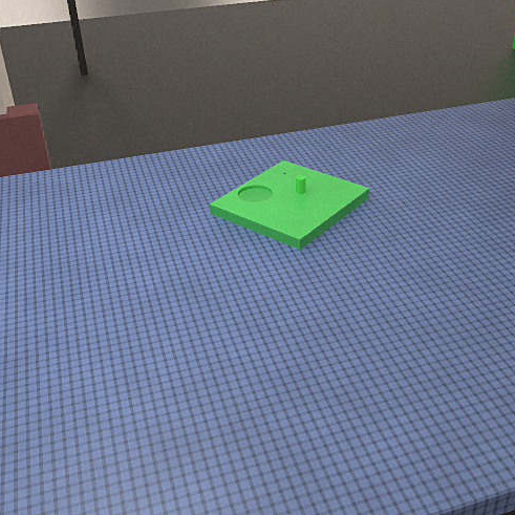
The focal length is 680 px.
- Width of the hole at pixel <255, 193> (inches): 1.9
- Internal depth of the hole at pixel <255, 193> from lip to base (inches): 0.2
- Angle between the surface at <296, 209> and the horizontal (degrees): 0
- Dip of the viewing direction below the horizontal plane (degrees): 34
